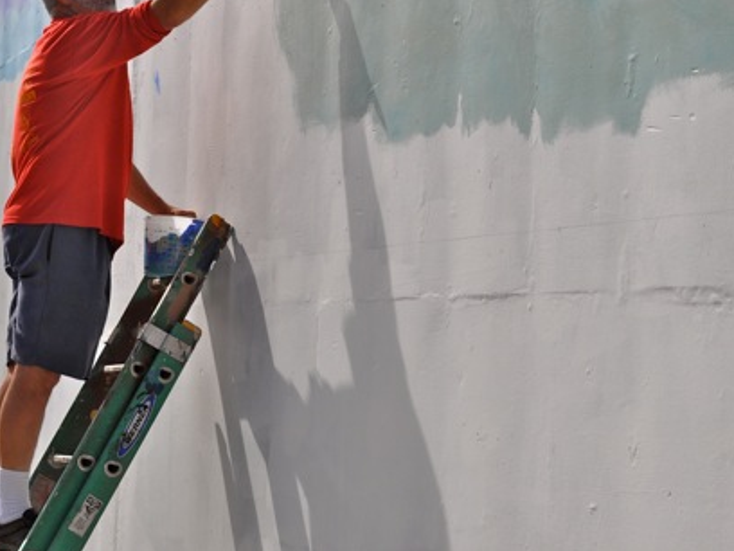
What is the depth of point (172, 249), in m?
4.04
